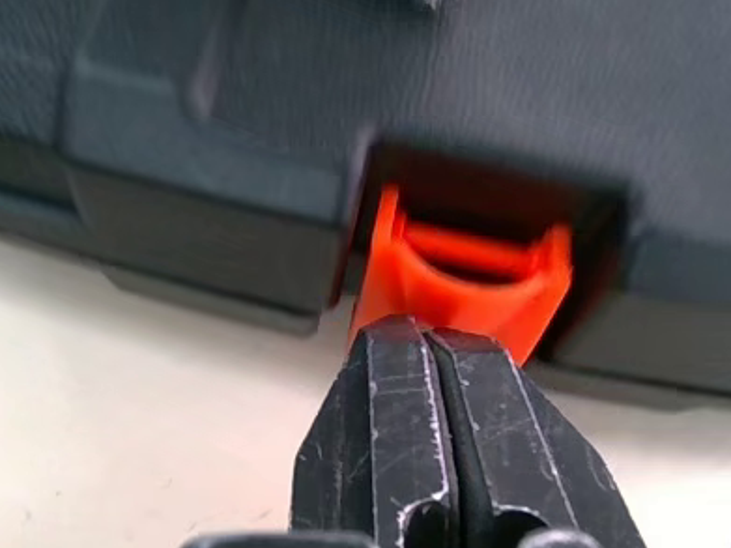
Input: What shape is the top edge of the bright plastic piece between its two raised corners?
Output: A curved U-shaped dip
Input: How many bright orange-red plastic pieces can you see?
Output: One
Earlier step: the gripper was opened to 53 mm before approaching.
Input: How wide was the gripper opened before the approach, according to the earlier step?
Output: 53 mm
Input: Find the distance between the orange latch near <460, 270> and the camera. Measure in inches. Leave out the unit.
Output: 4.0
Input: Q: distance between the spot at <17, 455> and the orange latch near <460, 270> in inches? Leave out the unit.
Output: 3.7
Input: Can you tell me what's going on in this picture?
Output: A scuffed black gripper is held close to an orange-red latch-like piece on a dark, textured plastic case resting on a pale surface.
